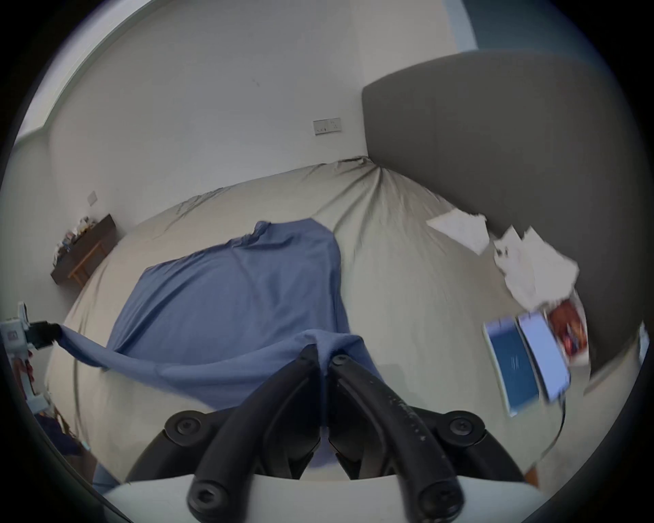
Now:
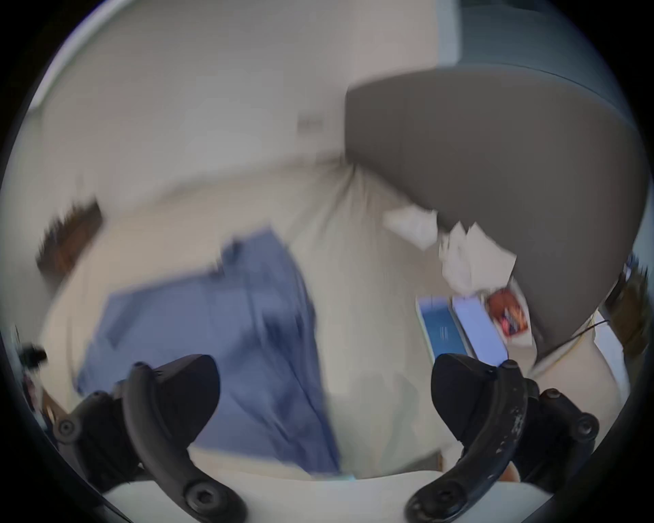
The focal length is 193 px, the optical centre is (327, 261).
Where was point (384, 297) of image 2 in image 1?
[448, 325]
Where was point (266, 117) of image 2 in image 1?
[280, 124]
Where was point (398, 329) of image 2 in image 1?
[468, 365]
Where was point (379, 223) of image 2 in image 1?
[424, 227]
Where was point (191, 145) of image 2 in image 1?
[204, 158]
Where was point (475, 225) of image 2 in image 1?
[531, 229]
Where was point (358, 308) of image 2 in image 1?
[420, 344]
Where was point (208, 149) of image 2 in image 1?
[222, 161]
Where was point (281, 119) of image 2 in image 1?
[296, 125]
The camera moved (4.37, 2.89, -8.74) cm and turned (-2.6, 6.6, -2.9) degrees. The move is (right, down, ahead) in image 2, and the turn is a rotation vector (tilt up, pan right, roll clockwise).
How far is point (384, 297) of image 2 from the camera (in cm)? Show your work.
In image 1: (448, 325)
Lens distortion: too large to triangulate
Estimated depth ≈ 37.5 cm
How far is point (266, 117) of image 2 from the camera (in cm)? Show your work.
In image 1: (280, 124)
Lens distortion: too large to triangulate
Estimated depth ≈ 99.7 cm
